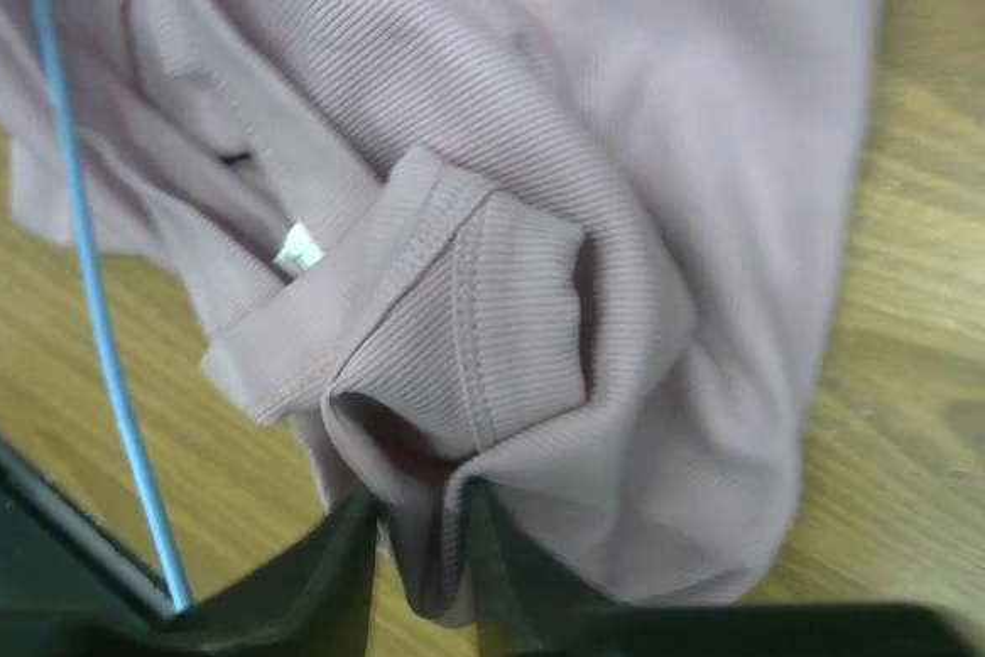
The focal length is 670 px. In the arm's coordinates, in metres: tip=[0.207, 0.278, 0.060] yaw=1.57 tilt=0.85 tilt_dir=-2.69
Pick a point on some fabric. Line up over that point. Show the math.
Fabric: at (573, 210)
Spot straight below the gripper: (421, 496)
Error right in the picture ≈ 0.032 m
Error up in the picture ≈ 0.060 m
Picture right, in the arm's axes = (cos(yaw), sin(yaw)) = (cos(1.57), sin(1.57)) = (0.001, 1.000)
Picture up, in the arm's axes = (-sin(yaw), cos(yaw)) = (-1.000, 0.001)
Move = error right · picture right + error up · picture up = 0.032 · (0.001, 1.000) + 0.060 · (-1.000, 0.001) = (-0.060, 0.032) m
Target = tip + move = (0.207, 0.278) + (-0.060, 0.032) = (0.147, 0.310) m
Length of the move = √((-0.060)² + 0.032²) = 0.068 m
Lined up before moving (within 0.02 m)? 0.068 ≥ 0.02, so no
